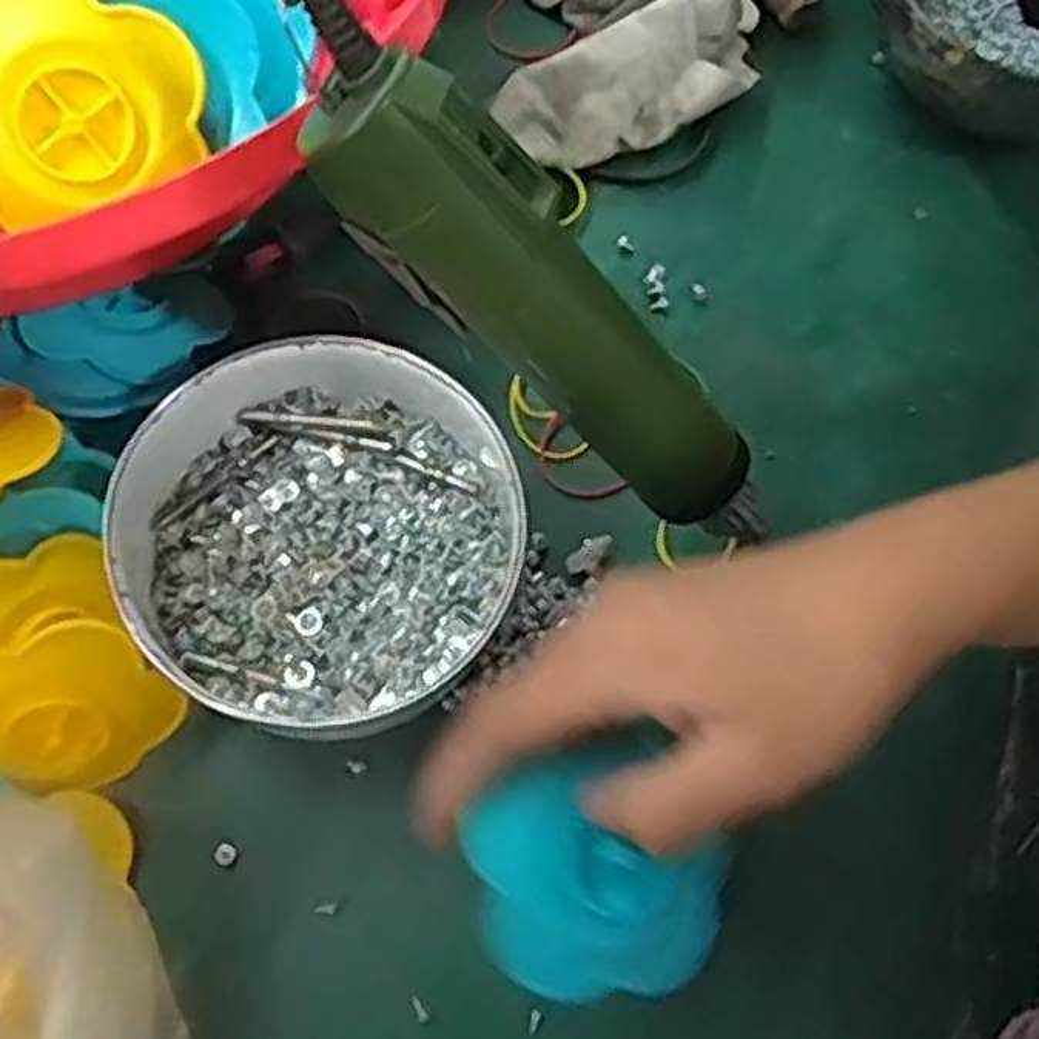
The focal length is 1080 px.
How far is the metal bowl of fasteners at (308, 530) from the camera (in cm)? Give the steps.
Opposite edges: (102, 536), (527, 536)
Physical size across the line of sight: about 15.9 cm
Apparent size = 527 - 102 = 425 px
Distance from the camera = focal length * physical size / apparent size = 1080 * 15.9 / 425 = 40.4 cm
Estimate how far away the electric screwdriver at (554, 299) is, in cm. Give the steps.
Opposite edges: (325, 83), (761, 530)
Physical size across the line of sight: about 19.9 cm
Apparent size = sqrt((761 - 325)^2 + (530 - 83)^2) = 624 px
Distance from the camera = focal length * physical size / apparent size = 1080 * 19.9 / 624 = 34.4 cm
